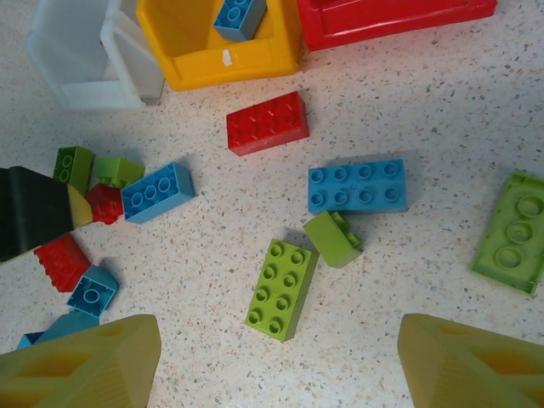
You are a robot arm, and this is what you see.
Question: The blue two-by-four at [357, 187]: less than 30 cm from camera? True or false?
Answer: true

Question: What's the distance to the small lime block at [333, 238] from the camera position?
Answer: Depth: 20.7 cm.

Question: Report the depth value at the spot at [233, 116].
Answer: 27.1 cm or so.

Question: Along the viewing direction, how far away is the lime two-by-four at [282, 289]?
Answer: Looks like 22.7 cm.

Question: depth from camera for the spot at [527, 325]
Answer: Depth: 18.4 cm.

Question: How far is it from the spot at [527, 325] over to the blue two-by-four at [357, 187]?
Answer: Around 12.3 cm.

Question: Distance from camera: which is greater, the spot at [164, 255] or the red two-by-four at [267, 122]?
Answer: the spot at [164, 255]

